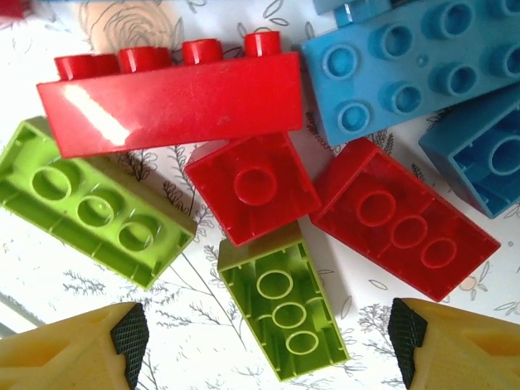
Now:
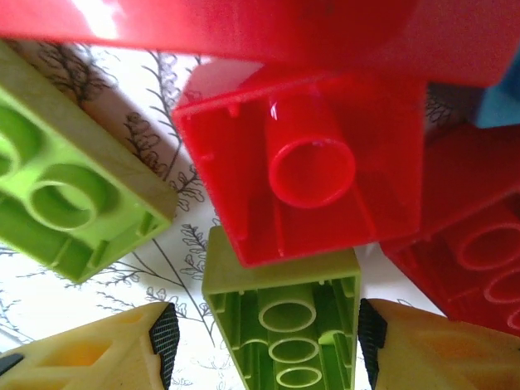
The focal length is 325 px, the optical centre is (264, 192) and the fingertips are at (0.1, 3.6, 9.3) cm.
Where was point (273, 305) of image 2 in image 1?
[263, 276]
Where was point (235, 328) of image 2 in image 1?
[247, 303]
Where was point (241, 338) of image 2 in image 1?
[253, 311]
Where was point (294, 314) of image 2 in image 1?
[281, 285]
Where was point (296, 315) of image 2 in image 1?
[282, 285]
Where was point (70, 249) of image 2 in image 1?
[139, 269]
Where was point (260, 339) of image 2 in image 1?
[267, 314]
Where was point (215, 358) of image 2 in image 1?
[249, 363]
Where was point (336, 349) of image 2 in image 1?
[324, 315]
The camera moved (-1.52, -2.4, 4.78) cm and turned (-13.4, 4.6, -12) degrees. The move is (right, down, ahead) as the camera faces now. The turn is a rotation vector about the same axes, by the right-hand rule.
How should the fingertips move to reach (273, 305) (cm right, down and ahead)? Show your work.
In image 1: (263, 276)
Lens distortion: small
Corrected for the turn = (263, 276) rotated by (13.4, -4.6, 12) degrees = (228, 194)
Parallax in y = 194 − 305 = -111 px
Pixels from centre = 194 − 192 = 2 px
Depth = (focal length × move down − pixels from centre × move ahead) ÷ parallax = (325 × (-2.4) − 2 × 4.78) ÷ (-111) = (-780 − 9.56) ÷ (-111) = -789.56 ÷ (-111) = 7.1 cm
Right of the camera = (x − centre x) × depth ÷ focal length = (273 − 264) × 7.1 ÷ 325 = 0.2 cm
Down from the camera = (y − centre y) × depth ÷ focal length = (305 − 192) × 7.1 ÷ 325 = 2.5 cm
Offset = (right, down, depth) − fingertips = (0.2, 2.5, 7.1) − (0.1, 3.6, 9.3) = (0.1, -1.1, -2.2) cm
If I closed now, would that point be between the fingertips? no
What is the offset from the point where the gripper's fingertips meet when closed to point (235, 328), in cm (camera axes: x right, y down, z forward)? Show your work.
In image 1: (247, 303)
Lens distortion: small
Corrected for the turn = (247, 303) rotated by (13.4, -4.6, 12) degrees = (208, 216)
Parallax in y = 216 − 328 = -112 px
Pixels from centre = 216 − 192 = 24 px
Depth = (focal length × move down − pixels from centre × move ahead) ÷ parallax = (325 × (-2.4) − 24 × 4.78) ÷ (-112) = (-780 − 114.72) ÷ (-112) = -894.72 ÷ (-112) = 8.0 cm
Right of the camera = (x − centre x) × depth ÷ focal length = (235 − 264) × 8.0 ÷ 325 = -0.7 cm
Down from the camera = (y − centre y) × depth ÷ focal length = (328 − 192) × 8.0 ÷ 325 = 3.3 cm
Offset = (right, down, depth) − fingertips = (-0.7, 3.3, 8.0) − (0.1, 3.6, 9.3) = (-0.8, -0.3, -1.3) cm
If I closed now, would that point be between the fingertips? yes
